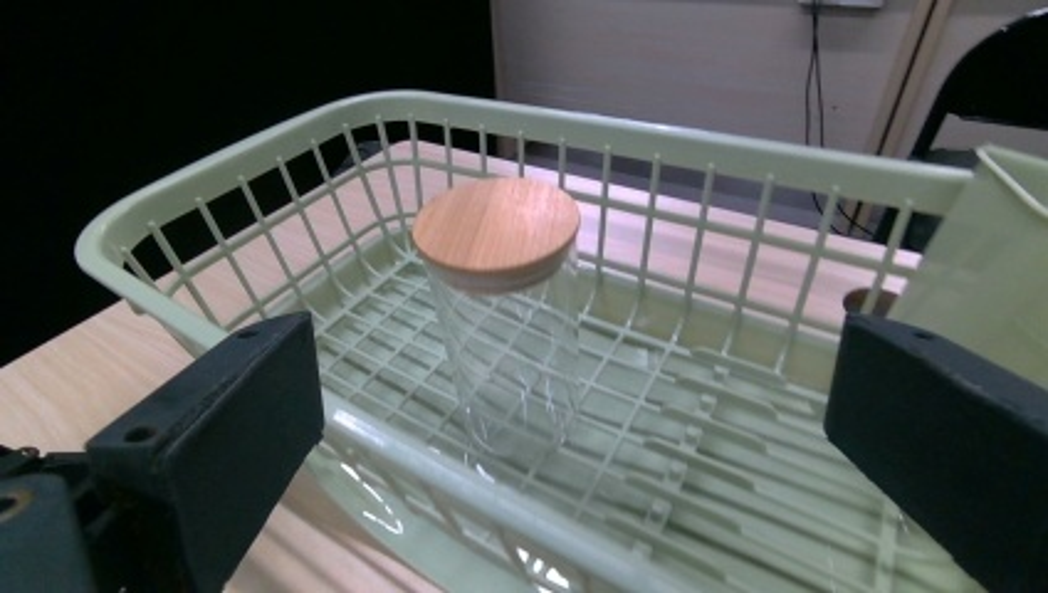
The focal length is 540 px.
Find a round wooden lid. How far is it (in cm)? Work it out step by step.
Pixel: (495, 228)
Edge pixels: (414, 234), (574, 234)
Apparent size = 574 − 414 = 160 px
Actual size ≈ 6.3 cm
Depth = focal length × actual size ÷ apparent size = 540 × 6.3 ÷ 160 = 21.3 cm
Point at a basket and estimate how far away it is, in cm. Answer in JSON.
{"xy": [695, 495], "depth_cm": 25.6}
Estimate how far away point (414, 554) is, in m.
0.271
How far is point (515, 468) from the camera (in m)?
0.275
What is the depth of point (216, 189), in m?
0.307
